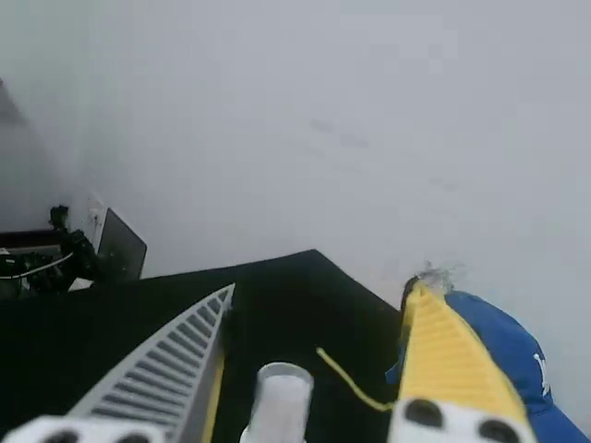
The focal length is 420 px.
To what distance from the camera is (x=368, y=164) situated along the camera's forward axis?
746 mm

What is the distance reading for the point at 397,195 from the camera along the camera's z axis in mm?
711

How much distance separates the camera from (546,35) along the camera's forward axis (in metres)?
0.541

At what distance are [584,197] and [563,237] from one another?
5.7cm

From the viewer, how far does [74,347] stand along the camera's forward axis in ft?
1.480

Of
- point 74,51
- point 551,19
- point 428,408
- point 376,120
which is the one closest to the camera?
point 428,408

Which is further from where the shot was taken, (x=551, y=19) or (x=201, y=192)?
(x=201, y=192)

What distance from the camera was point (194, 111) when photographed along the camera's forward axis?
1.100 meters

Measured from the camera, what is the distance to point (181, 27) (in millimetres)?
1096

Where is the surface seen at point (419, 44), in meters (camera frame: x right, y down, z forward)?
(0.214, -0.269, 0.663)

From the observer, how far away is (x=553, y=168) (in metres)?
0.549

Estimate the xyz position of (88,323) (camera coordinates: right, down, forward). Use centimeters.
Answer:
(-22.6, 12.5, 48.8)

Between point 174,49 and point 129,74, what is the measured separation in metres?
0.256

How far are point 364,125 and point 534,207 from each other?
30.3 centimetres

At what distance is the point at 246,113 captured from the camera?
0.962 metres

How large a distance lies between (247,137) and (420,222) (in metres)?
0.456

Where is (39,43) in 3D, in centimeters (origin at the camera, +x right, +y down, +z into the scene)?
(-83.4, -58.7, 143.3)

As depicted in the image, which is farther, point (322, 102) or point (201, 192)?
point (201, 192)

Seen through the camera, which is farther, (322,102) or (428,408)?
(322,102)

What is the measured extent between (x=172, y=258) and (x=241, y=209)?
1.247 feet

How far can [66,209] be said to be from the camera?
1805mm

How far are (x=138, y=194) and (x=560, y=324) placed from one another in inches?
46.91

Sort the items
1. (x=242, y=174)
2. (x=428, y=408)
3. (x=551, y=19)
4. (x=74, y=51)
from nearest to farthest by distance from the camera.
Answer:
(x=428, y=408), (x=551, y=19), (x=242, y=174), (x=74, y=51)
